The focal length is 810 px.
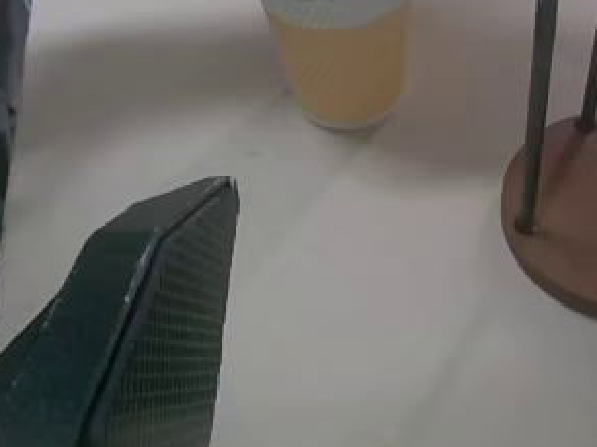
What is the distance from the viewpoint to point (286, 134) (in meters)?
0.373

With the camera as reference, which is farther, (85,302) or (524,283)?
(524,283)

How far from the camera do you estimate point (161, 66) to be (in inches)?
16.27

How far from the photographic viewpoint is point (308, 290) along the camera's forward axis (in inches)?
12.55

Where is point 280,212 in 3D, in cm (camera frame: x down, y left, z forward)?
(-0.5, 0.7, 34.6)

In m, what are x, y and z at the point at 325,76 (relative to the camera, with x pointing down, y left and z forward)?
(-0.062, -0.011, 0.342)

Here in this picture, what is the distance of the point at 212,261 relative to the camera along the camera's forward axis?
0.305 ft

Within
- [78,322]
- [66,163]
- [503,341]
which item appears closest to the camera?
[78,322]

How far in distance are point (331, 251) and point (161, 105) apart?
0.408ft

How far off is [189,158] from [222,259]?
0.282m

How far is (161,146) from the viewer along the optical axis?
381 millimetres

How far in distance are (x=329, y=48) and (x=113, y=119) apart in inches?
4.81

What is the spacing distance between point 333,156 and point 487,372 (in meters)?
0.121

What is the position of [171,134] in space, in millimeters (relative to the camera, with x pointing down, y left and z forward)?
(-42, 58, 384)

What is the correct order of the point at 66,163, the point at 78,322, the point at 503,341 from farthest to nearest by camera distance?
the point at 66,163, the point at 503,341, the point at 78,322

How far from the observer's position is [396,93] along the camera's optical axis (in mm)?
365

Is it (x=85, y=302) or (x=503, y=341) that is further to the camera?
(x=503, y=341)

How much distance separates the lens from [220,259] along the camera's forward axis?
0.317 feet

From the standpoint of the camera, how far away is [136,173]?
0.373m

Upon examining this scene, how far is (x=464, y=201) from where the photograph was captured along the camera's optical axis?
0.332 meters

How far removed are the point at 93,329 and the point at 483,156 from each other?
29.3 cm
